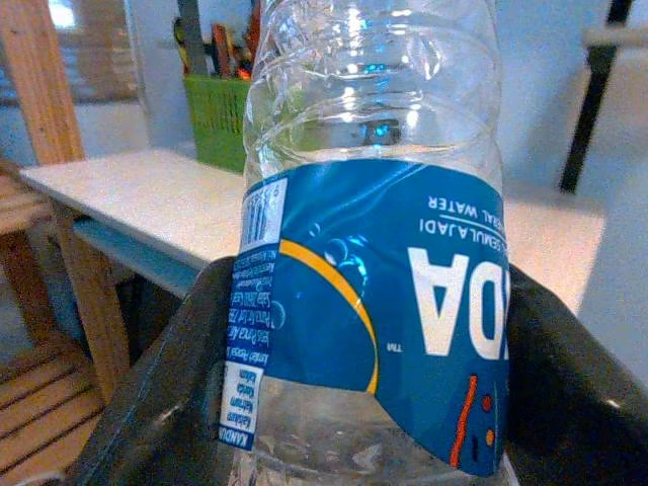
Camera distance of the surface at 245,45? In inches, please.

20.9 in

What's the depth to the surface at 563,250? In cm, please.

33.6 cm

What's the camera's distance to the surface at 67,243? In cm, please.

62.4 cm

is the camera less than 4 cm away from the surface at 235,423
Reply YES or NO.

NO

